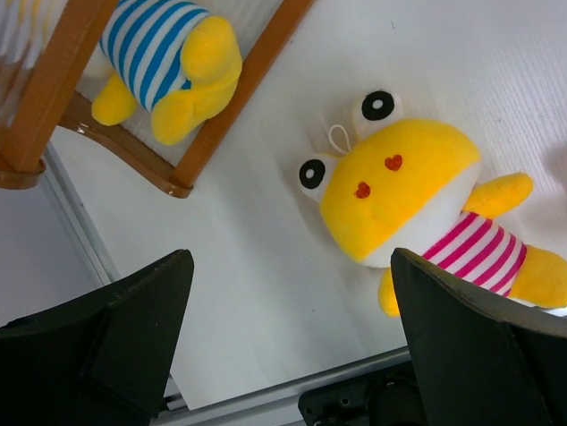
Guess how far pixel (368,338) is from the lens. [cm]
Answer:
34.2 cm or so.
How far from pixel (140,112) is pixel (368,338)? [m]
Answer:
roughly 0.314 m
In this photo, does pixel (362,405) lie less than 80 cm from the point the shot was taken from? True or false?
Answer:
True
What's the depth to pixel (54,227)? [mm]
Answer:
Close to 424 mm.
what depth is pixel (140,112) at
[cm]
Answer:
33.7 cm or so.
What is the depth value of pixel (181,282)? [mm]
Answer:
Close to 136 mm.
